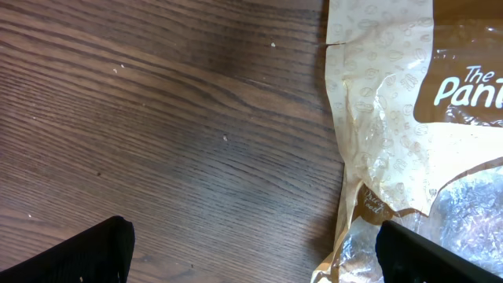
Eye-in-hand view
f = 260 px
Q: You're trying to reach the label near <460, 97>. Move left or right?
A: Right
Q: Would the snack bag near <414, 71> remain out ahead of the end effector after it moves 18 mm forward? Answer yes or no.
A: Yes
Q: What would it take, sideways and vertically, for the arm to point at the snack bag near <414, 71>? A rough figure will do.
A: 72 mm to the right; 51 mm up
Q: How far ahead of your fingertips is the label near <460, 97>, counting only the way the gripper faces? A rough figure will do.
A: 41 mm
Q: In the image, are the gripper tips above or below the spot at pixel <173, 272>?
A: Above
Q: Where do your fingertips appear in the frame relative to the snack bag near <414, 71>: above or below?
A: Below
